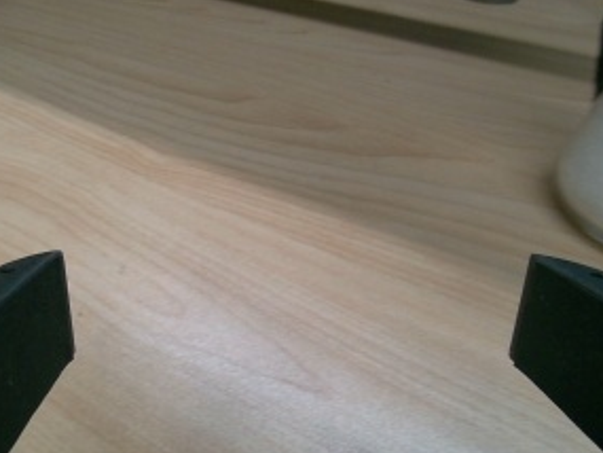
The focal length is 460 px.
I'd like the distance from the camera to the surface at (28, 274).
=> 7.3 cm
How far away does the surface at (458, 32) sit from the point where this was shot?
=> 44.0 cm
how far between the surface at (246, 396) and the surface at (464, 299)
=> 10.5 cm
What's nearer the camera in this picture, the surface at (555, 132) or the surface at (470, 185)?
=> The surface at (470, 185)
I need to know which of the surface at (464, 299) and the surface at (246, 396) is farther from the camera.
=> The surface at (464, 299)
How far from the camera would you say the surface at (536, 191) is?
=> 27.2 cm
